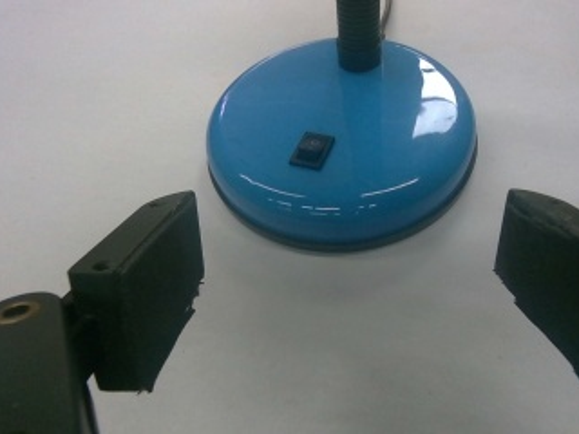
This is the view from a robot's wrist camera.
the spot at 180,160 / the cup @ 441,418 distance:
Not found
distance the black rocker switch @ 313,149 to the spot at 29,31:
294 millimetres
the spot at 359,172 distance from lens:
170 millimetres
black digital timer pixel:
No black digital timer in this image
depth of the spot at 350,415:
135 millimetres
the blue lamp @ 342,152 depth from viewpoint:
178 millimetres
